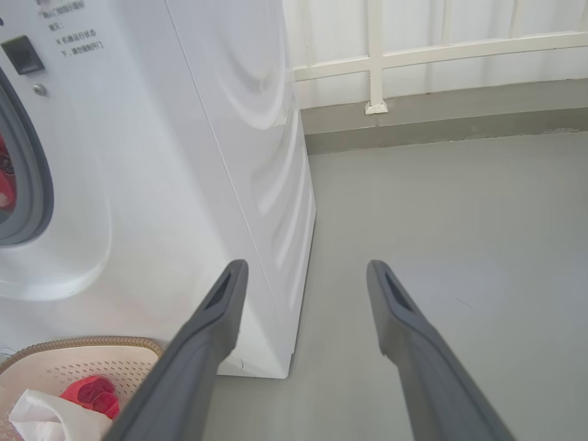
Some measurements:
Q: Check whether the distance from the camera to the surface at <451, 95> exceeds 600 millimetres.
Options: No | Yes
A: Yes
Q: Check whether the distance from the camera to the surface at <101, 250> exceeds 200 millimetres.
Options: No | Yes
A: Yes
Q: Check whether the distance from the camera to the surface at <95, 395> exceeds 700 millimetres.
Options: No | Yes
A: No
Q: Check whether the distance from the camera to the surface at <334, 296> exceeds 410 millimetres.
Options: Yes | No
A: Yes
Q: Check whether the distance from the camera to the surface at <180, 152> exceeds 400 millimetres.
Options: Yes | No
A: No
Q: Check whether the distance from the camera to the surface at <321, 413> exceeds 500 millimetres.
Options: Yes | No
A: No
